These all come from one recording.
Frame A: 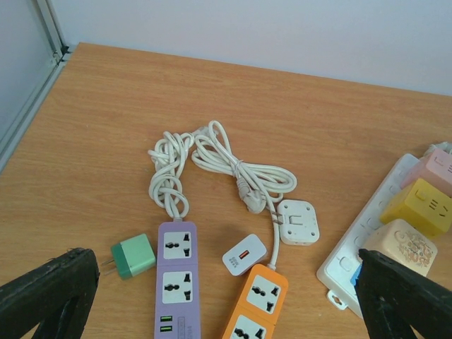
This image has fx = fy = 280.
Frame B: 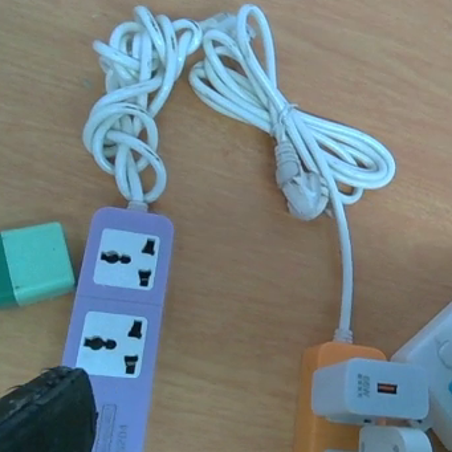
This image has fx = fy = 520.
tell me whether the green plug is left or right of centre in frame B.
left
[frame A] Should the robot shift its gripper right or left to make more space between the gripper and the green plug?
right
